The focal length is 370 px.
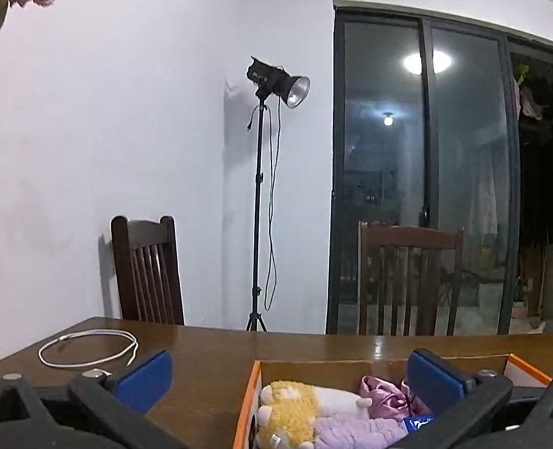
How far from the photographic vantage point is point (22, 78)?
522 millimetres

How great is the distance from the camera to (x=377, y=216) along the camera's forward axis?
2138 mm

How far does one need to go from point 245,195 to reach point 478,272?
151.5 cm

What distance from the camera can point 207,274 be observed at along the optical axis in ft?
5.923

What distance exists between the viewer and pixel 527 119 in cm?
242.6

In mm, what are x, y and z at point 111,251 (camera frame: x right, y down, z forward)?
(-431, 63, 901)

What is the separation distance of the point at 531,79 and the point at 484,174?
1.326 metres

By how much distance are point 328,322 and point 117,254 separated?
1.487 metres

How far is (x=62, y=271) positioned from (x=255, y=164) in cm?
145.8

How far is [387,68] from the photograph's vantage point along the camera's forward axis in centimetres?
210.6

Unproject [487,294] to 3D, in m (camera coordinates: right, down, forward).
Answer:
(1.359, 0.428, 2.091)

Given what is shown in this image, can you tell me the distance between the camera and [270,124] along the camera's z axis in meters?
2.037

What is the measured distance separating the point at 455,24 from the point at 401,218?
4.519 ft

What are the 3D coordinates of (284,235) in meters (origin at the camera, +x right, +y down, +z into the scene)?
(0.042, 0.062, 2.034)

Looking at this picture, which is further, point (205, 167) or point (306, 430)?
point (205, 167)

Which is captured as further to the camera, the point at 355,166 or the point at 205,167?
the point at 355,166

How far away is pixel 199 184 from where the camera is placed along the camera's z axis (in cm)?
165.9

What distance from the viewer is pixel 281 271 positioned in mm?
2037

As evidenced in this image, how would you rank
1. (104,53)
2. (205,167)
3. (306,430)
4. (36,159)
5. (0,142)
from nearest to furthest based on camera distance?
(306,430) → (0,142) → (36,159) → (104,53) → (205,167)

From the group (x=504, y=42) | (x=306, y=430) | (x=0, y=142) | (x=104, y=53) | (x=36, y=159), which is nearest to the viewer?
(x=306, y=430)

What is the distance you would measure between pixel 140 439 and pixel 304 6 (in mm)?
2428

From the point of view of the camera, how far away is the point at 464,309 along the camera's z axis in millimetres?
2130
